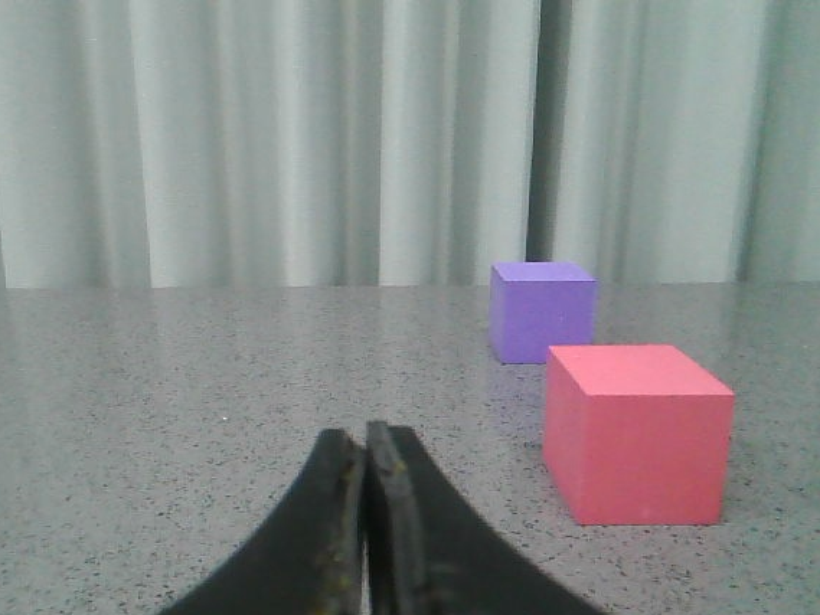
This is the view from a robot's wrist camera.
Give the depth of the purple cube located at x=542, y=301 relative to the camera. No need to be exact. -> Approx. 48 centimeters.
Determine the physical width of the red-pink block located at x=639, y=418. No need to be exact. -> Approx. 8 centimeters.
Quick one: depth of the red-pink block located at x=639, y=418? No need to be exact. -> Approx. 29 centimeters.
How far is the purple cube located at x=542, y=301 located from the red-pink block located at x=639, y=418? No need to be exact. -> Approx. 20 centimeters.
